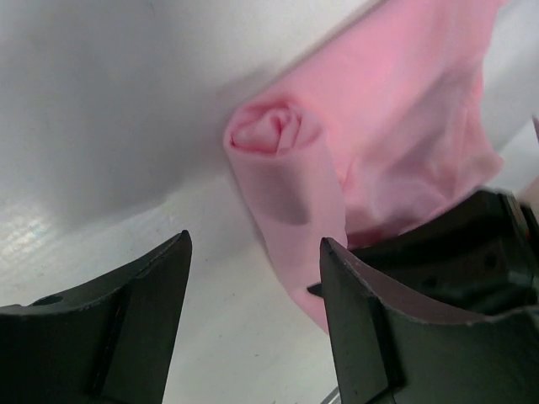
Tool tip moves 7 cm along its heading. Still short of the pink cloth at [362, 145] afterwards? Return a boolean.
True
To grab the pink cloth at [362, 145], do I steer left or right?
Right.
